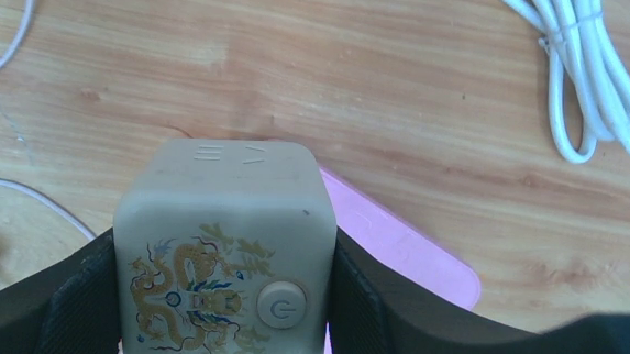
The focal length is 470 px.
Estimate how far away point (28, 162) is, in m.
0.246
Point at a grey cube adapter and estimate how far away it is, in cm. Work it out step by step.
Location: (224, 201)
Edges: (116, 254), (331, 264)
Apparent span = sqrt((331 - 116)^2 + (264 - 254)^2) = 215 px
Actual span: about 5.3 cm
Distance = focal length * actual span / apparent span = 470 * 5.3 / 215 = 11.6 cm
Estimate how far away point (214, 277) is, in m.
0.114
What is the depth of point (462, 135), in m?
0.280
